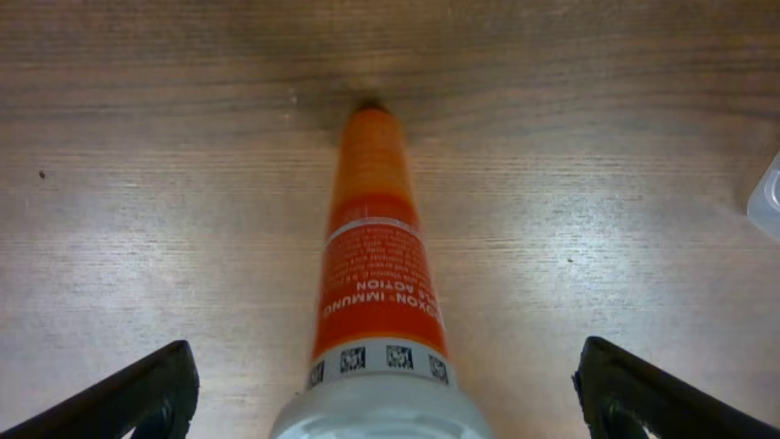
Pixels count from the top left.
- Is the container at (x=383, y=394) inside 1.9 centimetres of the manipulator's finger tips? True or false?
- False.
